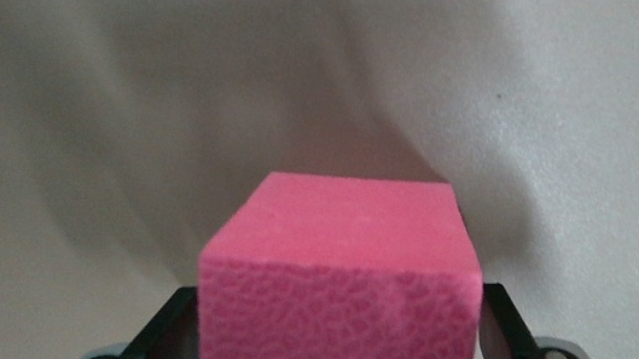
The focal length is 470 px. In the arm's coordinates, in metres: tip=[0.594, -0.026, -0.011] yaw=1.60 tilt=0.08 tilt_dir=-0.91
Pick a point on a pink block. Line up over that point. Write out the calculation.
Pink block: pixel (340, 283)
Going straight down, the gripper lands at: (343, 291)
Error right in the image ≈ 0.007 m
Error up in the image ≈ 0.038 m
Image right, in the arm's axes = (cos(yaw), sin(yaw)) = (cos(1.60), sin(1.60)) = (-0.029, 1.000)
Image up, in the arm's axes = (-sin(yaw), cos(yaw)) = (-1.000, -0.029)
Move = error right * image right + error up * image up = 0.007 * (-0.029, 1.000) + 0.038 * (-1.000, -0.029) = (-0.038, 0.006) m
New position = tip + move = (0.594, -0.026) + (-0.038, 0.006) = (0.556, -0.020) m
Length of the move = sqrt((-0.038)^2 + 0.006^2) = 0.038 m
Lined up to begin with (within 0.02 m)? 0.038 >= 0.02, so no
